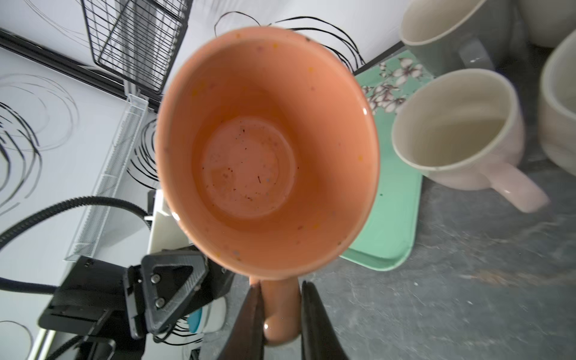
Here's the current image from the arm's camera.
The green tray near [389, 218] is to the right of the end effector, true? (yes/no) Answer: yes
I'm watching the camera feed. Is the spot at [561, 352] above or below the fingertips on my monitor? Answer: Below.
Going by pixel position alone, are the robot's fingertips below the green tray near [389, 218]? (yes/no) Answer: Yes.
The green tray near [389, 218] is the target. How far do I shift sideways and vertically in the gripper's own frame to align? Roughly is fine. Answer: 14 cm to the right, then 8 cm down.
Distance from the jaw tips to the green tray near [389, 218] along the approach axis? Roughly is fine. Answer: Approximately 16 cm.
